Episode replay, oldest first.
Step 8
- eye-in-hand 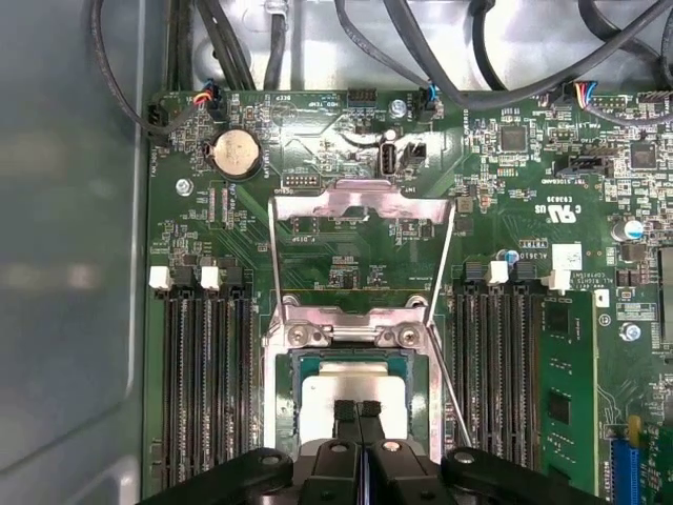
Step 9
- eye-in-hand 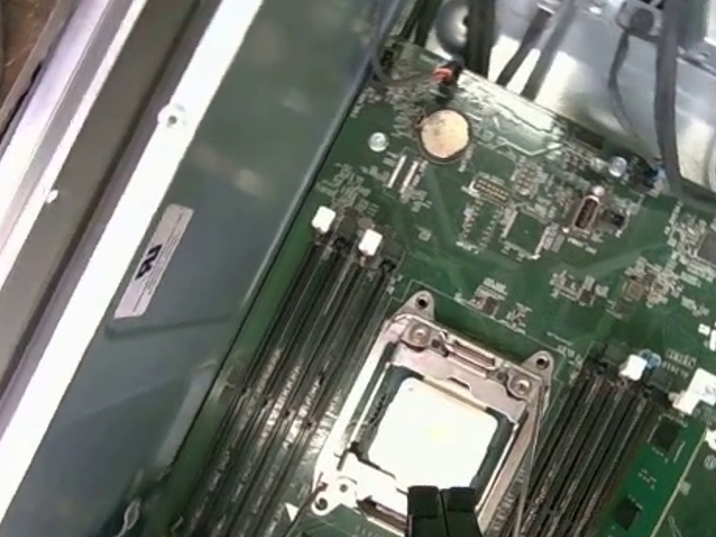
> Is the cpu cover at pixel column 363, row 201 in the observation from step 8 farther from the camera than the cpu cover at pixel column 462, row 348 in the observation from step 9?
nope
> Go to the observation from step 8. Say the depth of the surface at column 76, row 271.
13.7 centimetres
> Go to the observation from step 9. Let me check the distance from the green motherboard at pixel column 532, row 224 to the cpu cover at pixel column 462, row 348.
6.0 centimetres
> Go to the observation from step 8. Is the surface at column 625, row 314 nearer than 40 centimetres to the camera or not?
yep
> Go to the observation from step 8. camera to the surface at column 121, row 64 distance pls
16.5 centimetres
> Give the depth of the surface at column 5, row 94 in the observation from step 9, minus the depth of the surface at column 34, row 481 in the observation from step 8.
17.2 centimetres
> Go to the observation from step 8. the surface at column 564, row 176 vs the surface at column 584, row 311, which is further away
the surface at column 564, row 176
